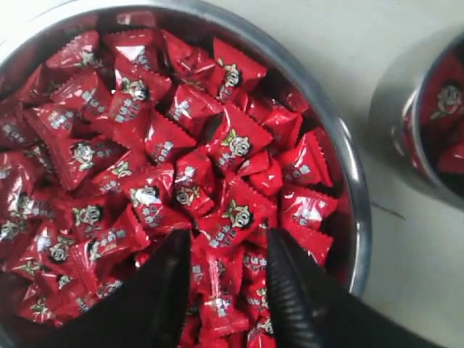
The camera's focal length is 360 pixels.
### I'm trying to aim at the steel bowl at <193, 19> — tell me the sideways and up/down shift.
The gripper is lined up with the steel bowl at <193, 19> once it moves 1.6cm left and 7.4cm up.

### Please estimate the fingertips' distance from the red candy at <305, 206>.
The separation between the fingertips and the red candy at <305, 206> measures 7.5cm.

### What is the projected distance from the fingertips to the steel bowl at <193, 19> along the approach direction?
The forward distance from the fingertips along the tool axis to the steel bowl at <193, 19> is 7.7cm.

